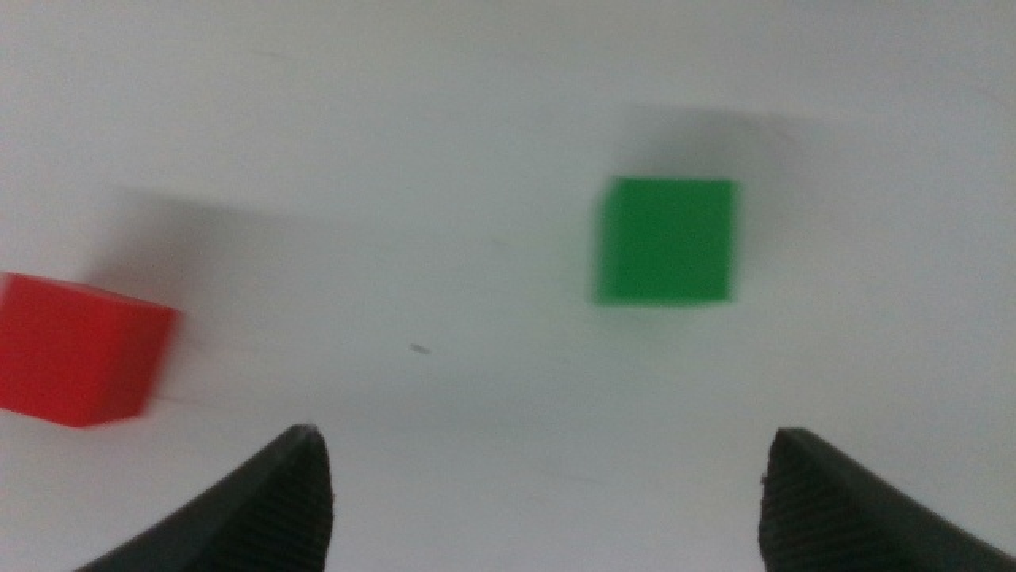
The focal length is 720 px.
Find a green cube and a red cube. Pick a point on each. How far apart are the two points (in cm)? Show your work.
Green cube: at (667, 239), depth ≈ 29.4 cm
Red cube: at (80, 350), depth ≈ 26.9 cm
Offset in the image plane ≈ 22.8 cm
Depth offset = 29.4 − 26.9 = 2.5 cm
Straight-line distance = √(offset in the image plane² + depth offset²) = √(22.8² + 2.5²) = 22.9 cm
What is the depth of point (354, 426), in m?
0.329
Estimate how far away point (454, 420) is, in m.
0.330
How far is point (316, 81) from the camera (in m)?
0.339
